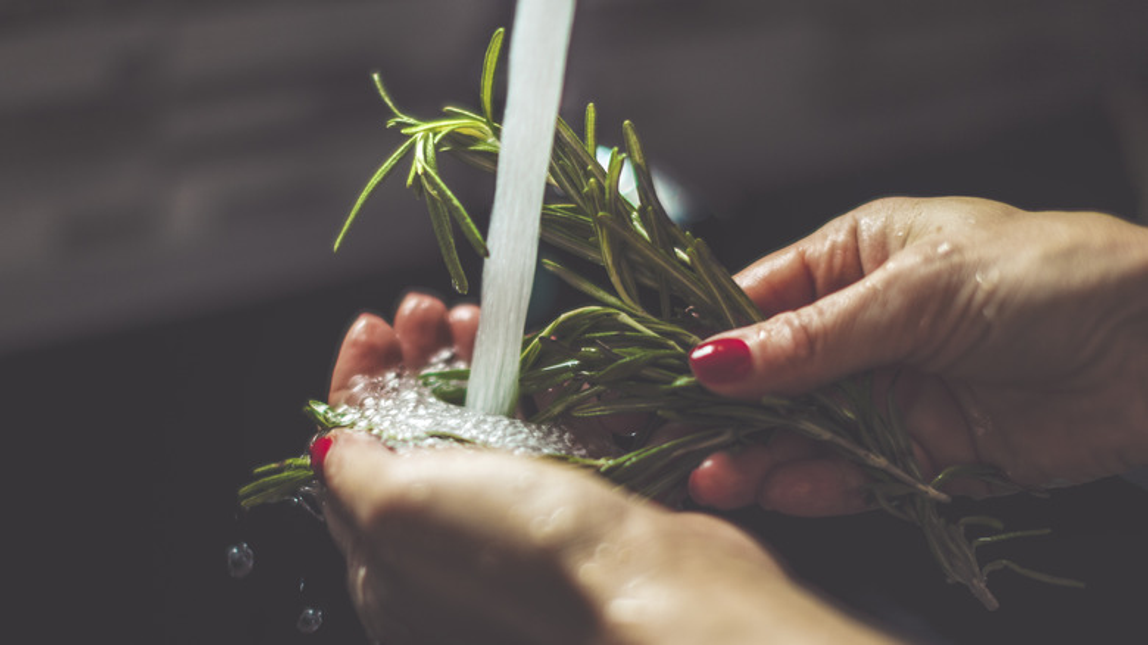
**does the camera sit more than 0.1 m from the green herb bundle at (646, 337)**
yes

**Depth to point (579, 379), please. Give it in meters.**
0.297

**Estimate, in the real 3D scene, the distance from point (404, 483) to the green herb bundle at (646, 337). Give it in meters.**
0.077

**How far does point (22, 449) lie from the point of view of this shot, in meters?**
0.399

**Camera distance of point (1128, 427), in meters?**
0.333

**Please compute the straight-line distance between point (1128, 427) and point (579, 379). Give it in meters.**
0.169

